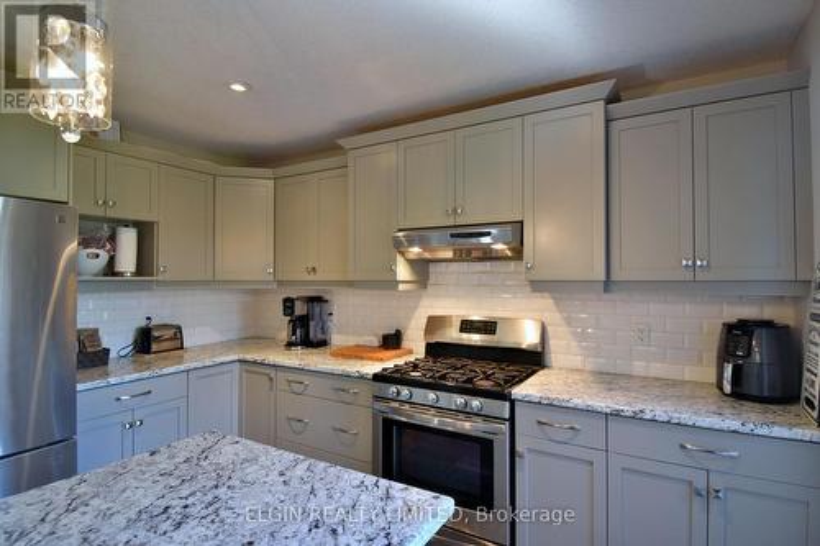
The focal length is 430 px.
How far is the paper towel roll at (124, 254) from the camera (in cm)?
282.8
